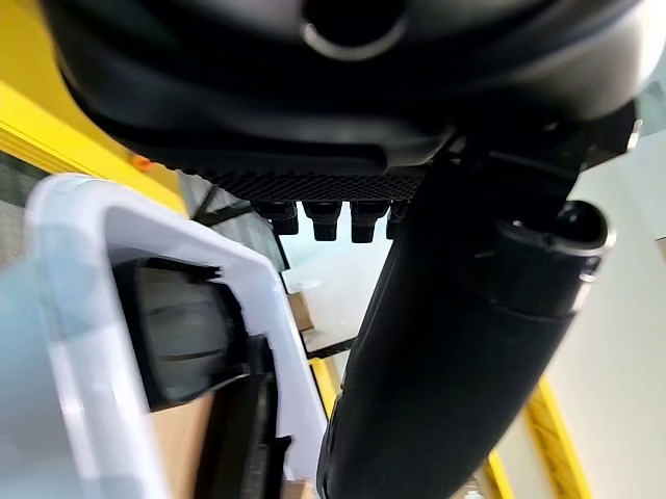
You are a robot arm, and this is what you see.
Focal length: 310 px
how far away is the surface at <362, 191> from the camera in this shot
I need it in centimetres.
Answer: Roughly 8.4 cm
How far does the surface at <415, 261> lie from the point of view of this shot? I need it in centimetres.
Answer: Roughly 6.3 cm
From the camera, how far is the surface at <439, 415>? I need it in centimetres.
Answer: Roughly 6.9 cm
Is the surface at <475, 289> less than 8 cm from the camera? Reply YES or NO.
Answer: YES
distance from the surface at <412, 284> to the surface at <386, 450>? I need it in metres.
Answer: Roughly 0.044 m
